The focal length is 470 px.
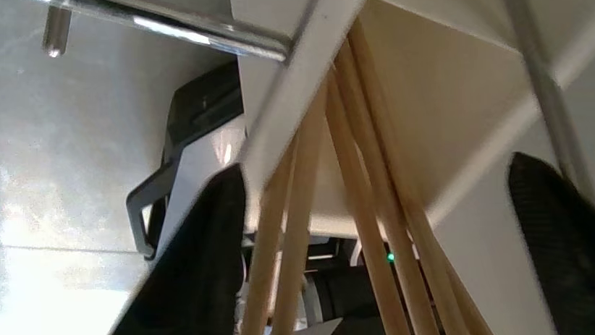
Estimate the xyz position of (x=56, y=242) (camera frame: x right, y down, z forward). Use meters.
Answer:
(-0.514, 0.162, 1.047)

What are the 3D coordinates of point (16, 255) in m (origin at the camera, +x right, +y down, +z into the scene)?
(-0.603, 0.191, 1.057)

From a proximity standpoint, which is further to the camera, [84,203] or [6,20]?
[84,203]

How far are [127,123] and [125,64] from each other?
122 millimetres

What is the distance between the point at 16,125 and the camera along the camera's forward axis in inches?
32.56

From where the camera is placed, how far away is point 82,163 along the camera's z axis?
0.904 meters

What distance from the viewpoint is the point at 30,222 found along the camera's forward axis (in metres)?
0.996

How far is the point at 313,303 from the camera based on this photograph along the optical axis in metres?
0.525

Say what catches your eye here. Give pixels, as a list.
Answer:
- tan wooden chopsticks (383, 250)
- white utensil cup (428, 111)

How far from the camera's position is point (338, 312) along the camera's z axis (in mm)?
509

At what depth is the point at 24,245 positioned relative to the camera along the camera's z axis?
1043mm

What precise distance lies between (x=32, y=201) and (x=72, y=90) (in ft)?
0.959

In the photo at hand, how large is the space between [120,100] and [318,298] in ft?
1.641

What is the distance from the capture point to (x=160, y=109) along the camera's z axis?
84.0 cm

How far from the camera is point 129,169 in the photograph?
0.931 m

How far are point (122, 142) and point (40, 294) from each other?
55.4 centimetres
